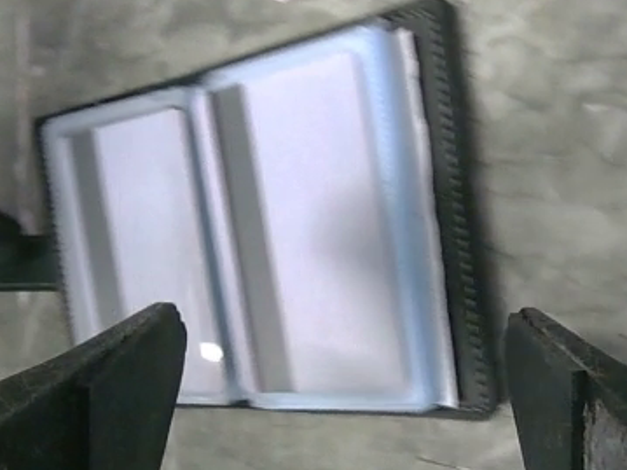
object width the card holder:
0.10 m.
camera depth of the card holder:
0.18 m.
